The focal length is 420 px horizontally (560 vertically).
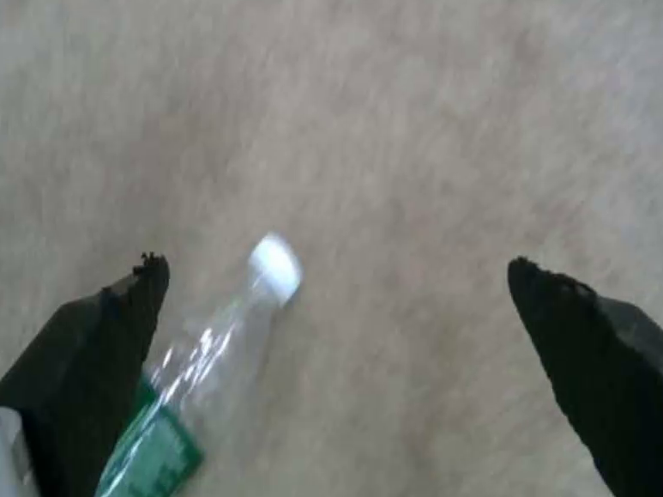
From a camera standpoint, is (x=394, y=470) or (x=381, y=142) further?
(x=381, y=142)

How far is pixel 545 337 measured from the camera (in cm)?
10.8

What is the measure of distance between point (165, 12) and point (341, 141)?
16.3 centimetres

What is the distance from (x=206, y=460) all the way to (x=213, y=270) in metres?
0.091

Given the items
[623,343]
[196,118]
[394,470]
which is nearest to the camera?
[623,343]

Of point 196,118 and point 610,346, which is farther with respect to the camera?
point 196,118

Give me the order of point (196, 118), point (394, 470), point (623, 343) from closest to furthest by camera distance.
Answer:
point (623, 343), point (394, 470), point (196, 118)

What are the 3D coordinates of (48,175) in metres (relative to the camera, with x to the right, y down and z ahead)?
(-0.201, -0.039, 0.284)

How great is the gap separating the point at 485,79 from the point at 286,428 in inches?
9.90

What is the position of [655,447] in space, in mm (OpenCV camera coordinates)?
(58, 27, 77)

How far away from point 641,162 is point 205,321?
334mm

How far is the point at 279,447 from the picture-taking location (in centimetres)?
25.1

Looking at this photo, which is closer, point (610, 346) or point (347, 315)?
point (610, 346)

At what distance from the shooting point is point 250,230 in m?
0.288

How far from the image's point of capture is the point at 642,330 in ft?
0.286

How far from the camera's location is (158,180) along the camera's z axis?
29.1 cm

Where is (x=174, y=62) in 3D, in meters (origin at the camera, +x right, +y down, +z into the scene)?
(-0.121, -0.107, 0.319)

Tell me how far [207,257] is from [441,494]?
18.7 cm

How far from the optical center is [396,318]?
0.920 ft

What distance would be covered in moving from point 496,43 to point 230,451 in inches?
12.16

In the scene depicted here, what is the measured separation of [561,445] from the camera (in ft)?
0.882

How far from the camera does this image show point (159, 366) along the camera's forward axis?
257mm

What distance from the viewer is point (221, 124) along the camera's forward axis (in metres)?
0.308
